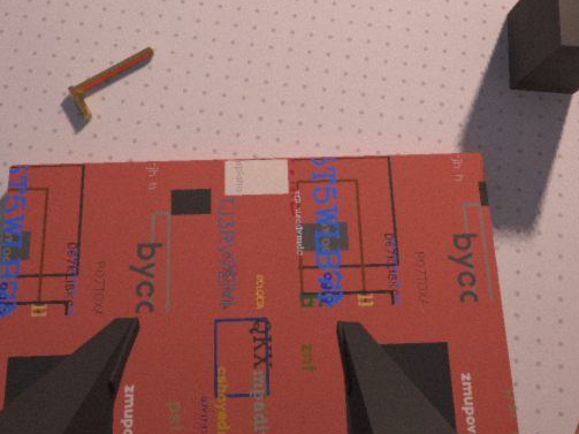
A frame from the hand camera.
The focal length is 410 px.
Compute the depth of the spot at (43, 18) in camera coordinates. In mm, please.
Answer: 181 millimeters
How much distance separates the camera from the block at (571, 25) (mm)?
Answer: 153 millimeters
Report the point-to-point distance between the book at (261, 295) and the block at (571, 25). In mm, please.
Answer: 152 millimeters
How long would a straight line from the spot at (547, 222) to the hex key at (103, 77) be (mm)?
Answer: 198 millimeters
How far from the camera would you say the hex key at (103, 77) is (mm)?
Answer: 174 millimeters
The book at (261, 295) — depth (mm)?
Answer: 154 millimeters
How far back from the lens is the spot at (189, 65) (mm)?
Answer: 180 millimeters
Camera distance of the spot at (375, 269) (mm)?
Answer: 157 millimeters
